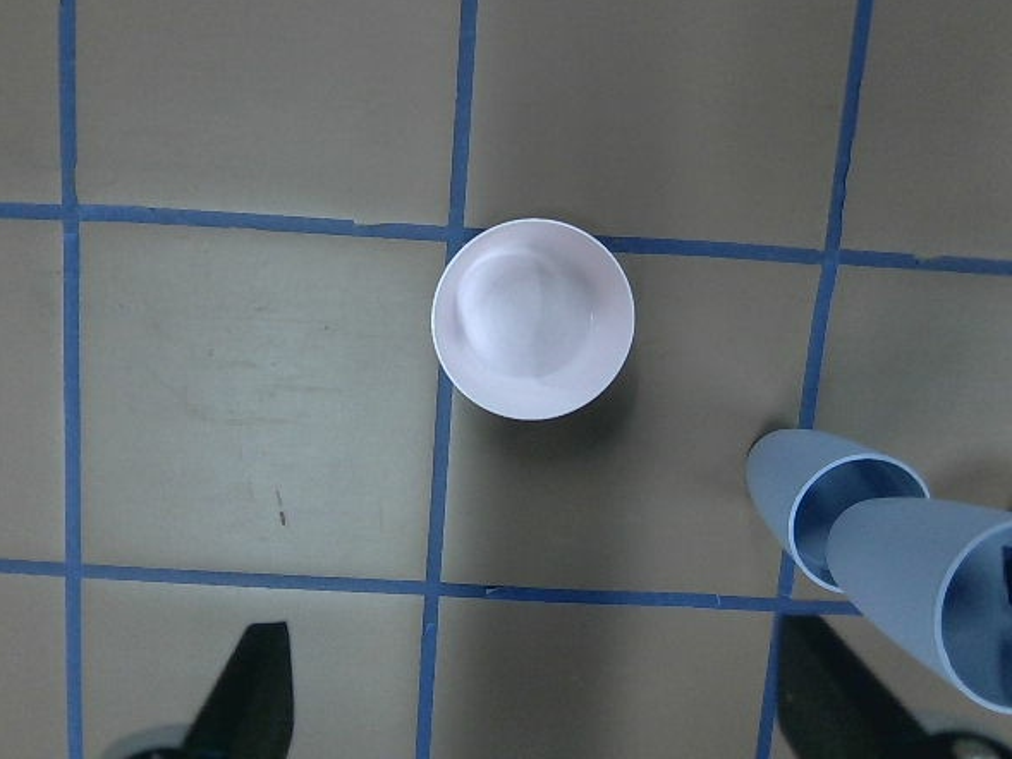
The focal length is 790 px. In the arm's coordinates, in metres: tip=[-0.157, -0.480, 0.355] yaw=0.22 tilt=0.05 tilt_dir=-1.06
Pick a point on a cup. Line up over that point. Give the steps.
Cup: pixel (803, 474)
Spot straight below the gripper: (479, 357)
Error right in the image ≈ 0.175 m
Error up in the image ≈ -0.055 m
Image right, in the arm's axes = (cos(yaw), sin(yaw)) = (cos(0.22), sin(0.22)) = (0.976, 0.218)
Image up, in the arm's axes = (-sin(yaw), cos(yaw)) = (-0.218, 0.976)
Move = error right × image right + error up × image up = 0.175 × (0.976, 0.218) + (-0.055) × (-0.218, 0.976) = (0.183, -0.016) m
Goal = tip + move = (-0.157, -0.480) + (0.183, -0.016) = (0.026, -0.496) m
Length of the move = √(0.183² + (-0.016)²) = 0.184 m
Lined up to begin with (within 0.02 m)? 0.184 ≥ 0.02, so no
